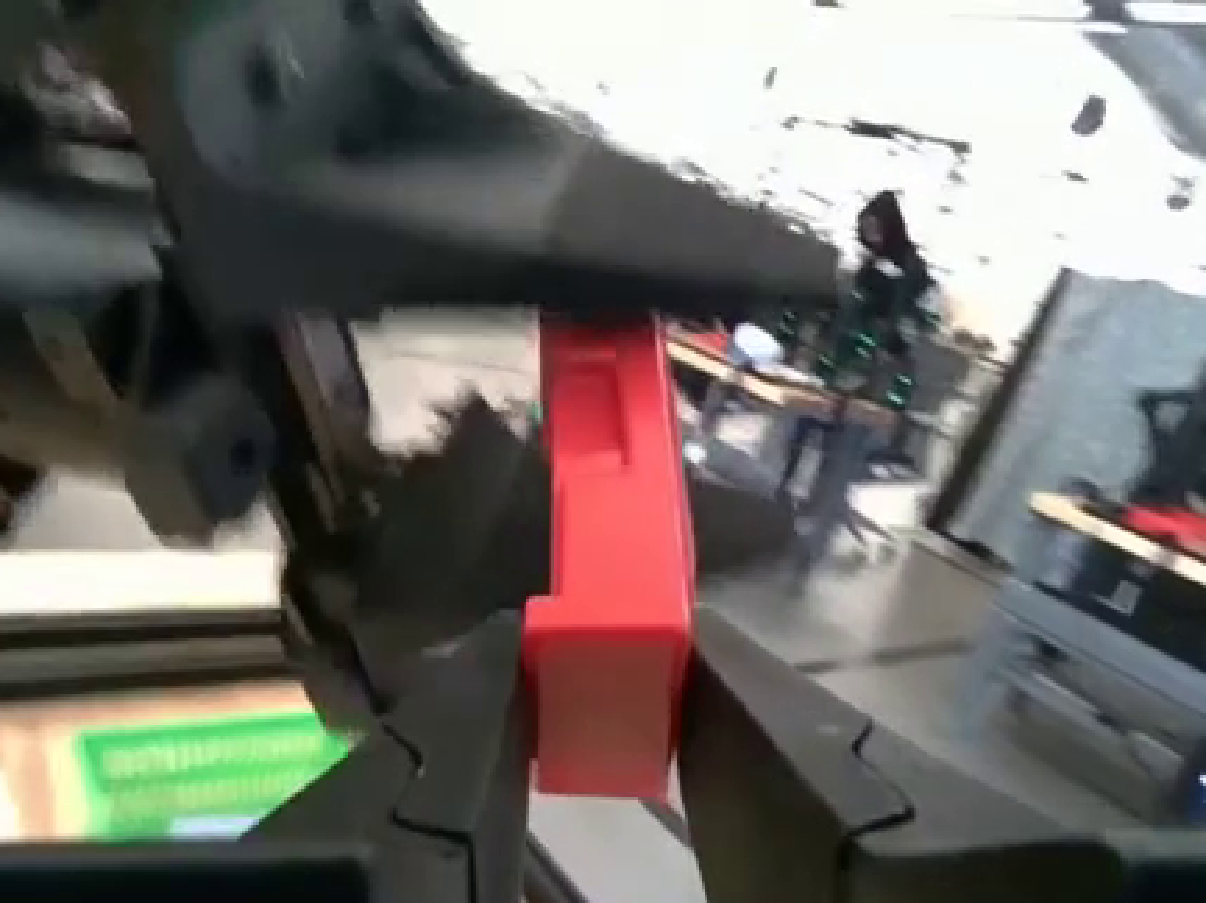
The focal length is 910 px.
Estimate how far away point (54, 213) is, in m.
0.141
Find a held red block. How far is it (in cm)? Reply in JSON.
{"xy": [608, 583], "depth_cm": 8.8}
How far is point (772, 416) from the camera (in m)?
3.390
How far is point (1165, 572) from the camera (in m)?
2.529
